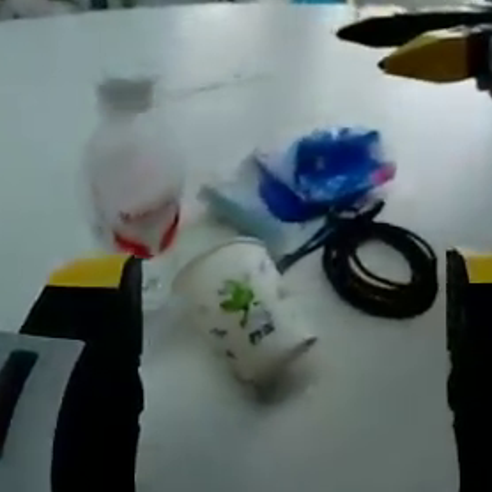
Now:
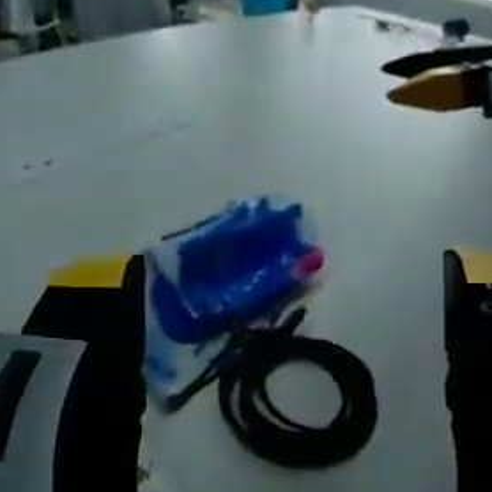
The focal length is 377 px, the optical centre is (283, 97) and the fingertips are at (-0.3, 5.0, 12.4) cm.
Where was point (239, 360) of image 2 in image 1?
[333, 236]
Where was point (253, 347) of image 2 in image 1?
[343, 228]
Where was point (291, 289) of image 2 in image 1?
[366, 192]
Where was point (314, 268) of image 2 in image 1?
[386, 177]
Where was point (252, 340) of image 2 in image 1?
[341, 224]
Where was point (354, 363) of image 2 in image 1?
[421, 243]
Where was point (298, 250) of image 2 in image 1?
[373, 164]
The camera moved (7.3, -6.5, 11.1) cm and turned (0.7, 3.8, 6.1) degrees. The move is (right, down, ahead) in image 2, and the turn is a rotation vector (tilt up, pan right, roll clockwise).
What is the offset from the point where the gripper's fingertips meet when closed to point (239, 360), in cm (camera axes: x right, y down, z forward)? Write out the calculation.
Match in image 1: (333, 236)
Lens distortion: too large to triangulate
Depth ≈ 22.4 cm
Right of the camera ≈ -3.2 cm
Down from the camera ≈ 19.1 cm
Offset = (right, down, depth) − fingertips = (-3.2, 19.1, 22.4) − (-0.3, 5.0, 12.4) = (-2.9, 14.1, 10.0) cm
Between the fingers? no
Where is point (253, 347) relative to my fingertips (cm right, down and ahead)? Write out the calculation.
Match in image 1: (343, 228)
Lens distortion: too large to triangulate
Depth ≈ 23.3 cm
Right of the camera ≈ -2.2 cm
Down from the camera ≈ 18.5 cm
Offset = (right, down, depth) − fingertips = (-2.2, 18.5, 23.3) − (-0.3, 5.0, 12.4) = (-1.9, 13.5, 10.9) cm
Between the fingers? no
